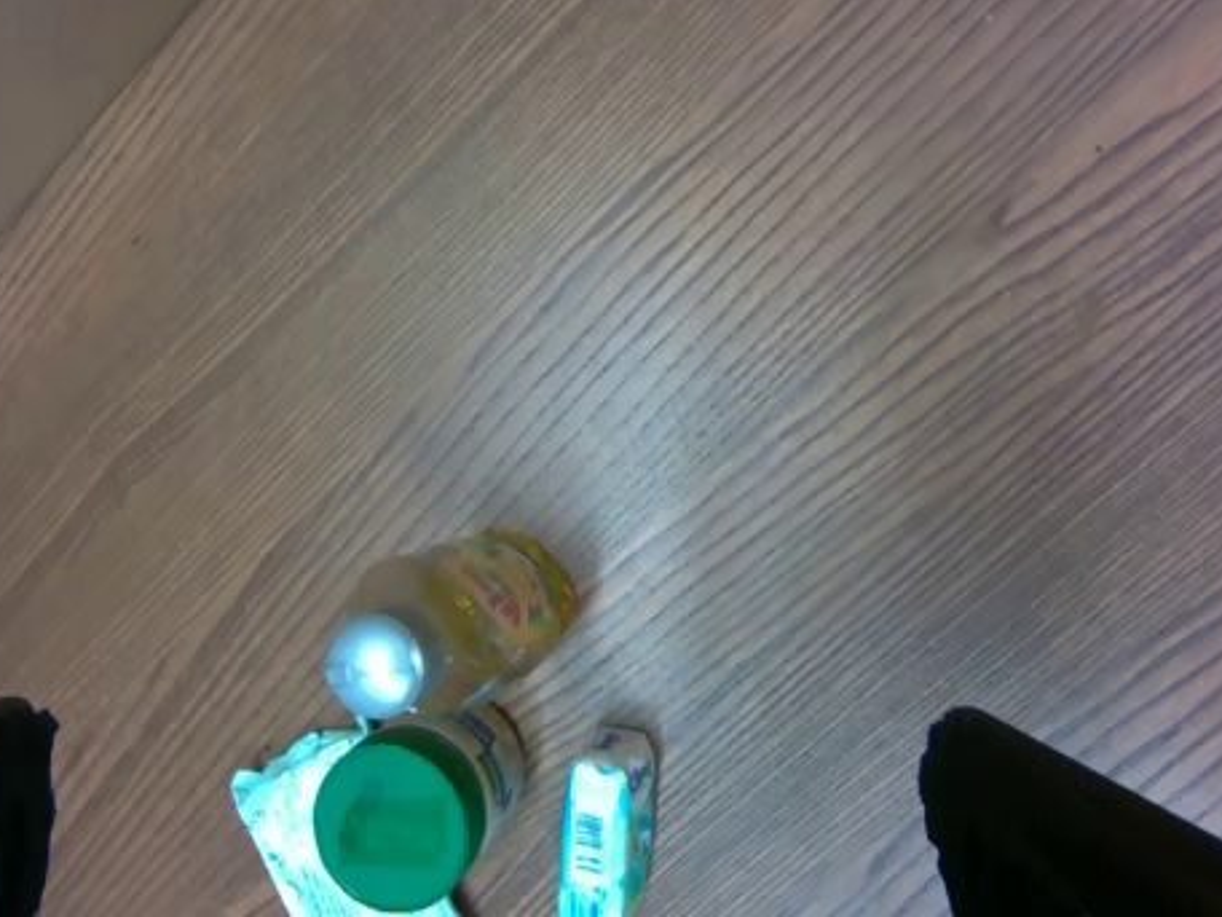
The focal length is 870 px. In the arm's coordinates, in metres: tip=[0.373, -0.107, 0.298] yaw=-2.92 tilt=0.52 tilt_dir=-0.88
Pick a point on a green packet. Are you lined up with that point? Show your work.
Green packet: at (609, 792)
Spot straight below the gripper: (685, 532)
Offset right in the image ~ -0.026 m
Offset up in the image ~ -0.100 m
Image right, in the arm's axes = (cos(yaw), sin(yaw)) = (cos(-2.92), sin(-2.92)) = (-0.976, -0.220)
Image up, in the arm's axes = (-sin(yaw), cos(yaw)) = (0.220, -0.976)
Move = offset right * image right + offset up * image up = -0.026 * (-0.976, -0.220) + (-0.100) * (0.220, -0.976) = (0.003, 0.103) m
Target = tip + move = (0.373, -0.107) + (0.003, 0.103) = (0.376, -0.004) m
Length of the move = sqrt(0.003**2 + 0.103**2) = 0.103 m
Lined up (within 0.02 m)? 0.103 >= 0.02, so no
